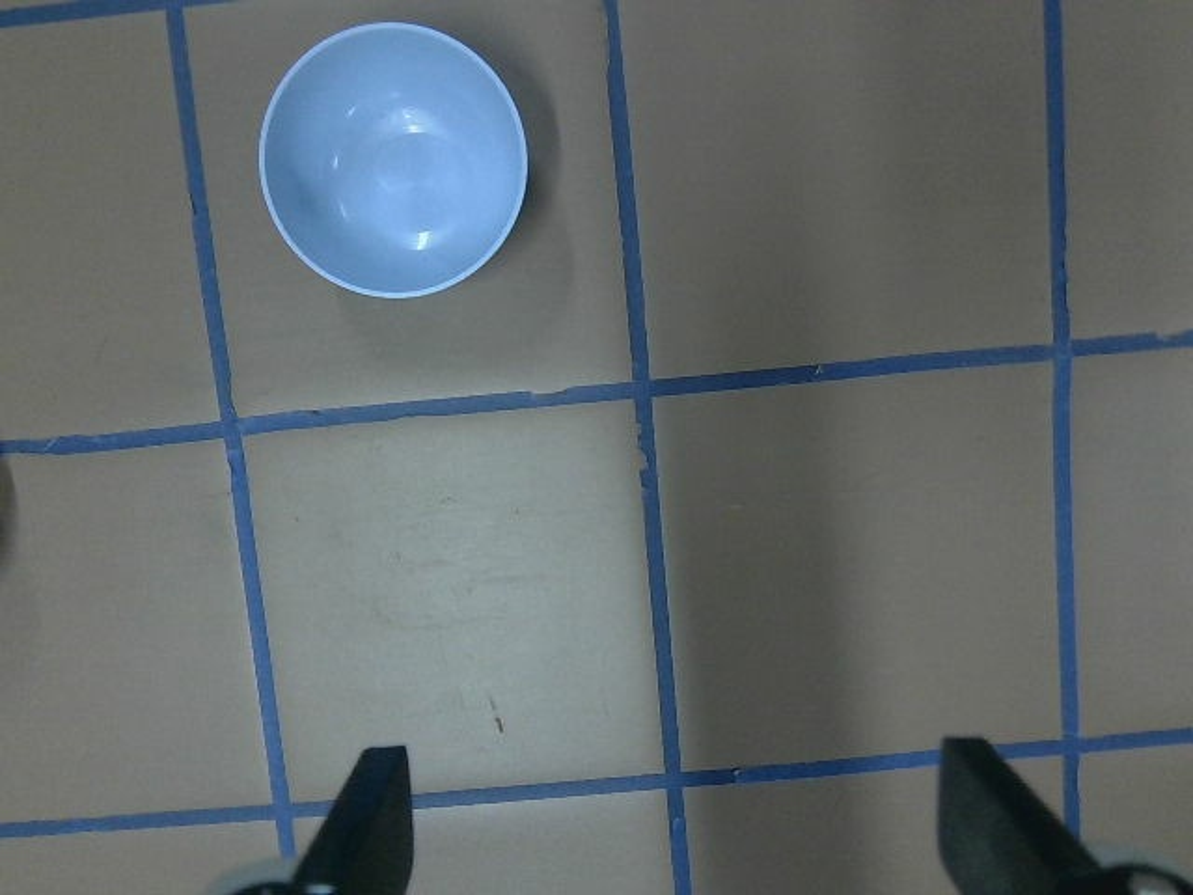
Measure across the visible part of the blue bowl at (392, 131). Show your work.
Physical span: about 13.4 cm
Opposite edges: (260, 160), (526, 160)
Apparent span = 526 - 260 = 266 px
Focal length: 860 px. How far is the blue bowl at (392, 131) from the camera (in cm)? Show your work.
Distance from the camera = focal length * physical span / apparent span = 860 * 13.4 / 266 = 43.3 cm
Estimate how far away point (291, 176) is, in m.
0.45
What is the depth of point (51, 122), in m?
0.49
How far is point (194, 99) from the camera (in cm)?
48.6
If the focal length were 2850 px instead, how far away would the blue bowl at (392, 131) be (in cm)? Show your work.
Distance from the camera = focal length * physical span / apparent span = 2850 * 13.4 / 266 = 143.6 cm
